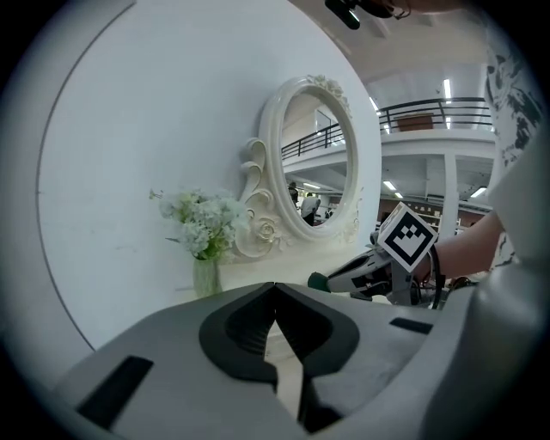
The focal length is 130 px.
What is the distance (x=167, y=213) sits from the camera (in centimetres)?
17.1

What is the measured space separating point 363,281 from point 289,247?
262mm

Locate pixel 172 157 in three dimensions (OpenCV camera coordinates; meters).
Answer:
(-0.243, -0.148, 0.245)

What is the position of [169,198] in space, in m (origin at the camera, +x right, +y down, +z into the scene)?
(-0.165, -0.033, 0.171)

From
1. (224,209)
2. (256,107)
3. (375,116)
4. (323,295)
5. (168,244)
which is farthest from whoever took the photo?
(375,116)

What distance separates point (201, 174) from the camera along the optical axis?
0.951ft

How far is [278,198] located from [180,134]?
0.996 ft

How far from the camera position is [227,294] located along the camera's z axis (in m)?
0.084

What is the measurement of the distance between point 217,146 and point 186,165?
9.4 cm

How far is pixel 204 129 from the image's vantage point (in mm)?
266

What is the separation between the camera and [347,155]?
1.923 ft

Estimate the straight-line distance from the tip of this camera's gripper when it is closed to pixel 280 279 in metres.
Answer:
0.202

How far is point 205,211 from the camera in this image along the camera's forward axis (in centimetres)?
17.4

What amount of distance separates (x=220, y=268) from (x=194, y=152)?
0.969 feet

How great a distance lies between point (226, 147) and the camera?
30.7 cm

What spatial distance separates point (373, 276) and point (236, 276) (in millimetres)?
272

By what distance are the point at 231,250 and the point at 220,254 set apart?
0.093m

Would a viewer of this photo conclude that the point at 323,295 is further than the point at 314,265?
No

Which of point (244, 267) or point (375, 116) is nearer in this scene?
point (244, 267)

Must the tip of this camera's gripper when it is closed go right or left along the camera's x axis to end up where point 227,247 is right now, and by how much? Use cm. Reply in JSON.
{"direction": "left", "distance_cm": 9.0}

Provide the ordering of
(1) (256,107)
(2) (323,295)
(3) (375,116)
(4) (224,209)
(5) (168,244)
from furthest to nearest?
(3) (375,116)
(1) (256,107)
(5) (168,244)
(4) (224,209)
(2) (323,295)

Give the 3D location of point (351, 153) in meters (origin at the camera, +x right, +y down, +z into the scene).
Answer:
(0.392, -0.341, 0.566)

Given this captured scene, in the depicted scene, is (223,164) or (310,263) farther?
(310,263)

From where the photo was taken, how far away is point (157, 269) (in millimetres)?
258

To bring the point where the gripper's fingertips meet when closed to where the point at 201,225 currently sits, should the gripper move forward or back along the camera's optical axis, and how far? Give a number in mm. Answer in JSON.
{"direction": "forward", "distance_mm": 61}

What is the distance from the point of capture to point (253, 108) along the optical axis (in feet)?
1.030

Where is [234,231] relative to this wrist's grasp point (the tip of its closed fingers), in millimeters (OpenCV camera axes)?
(-74, -35, 96)
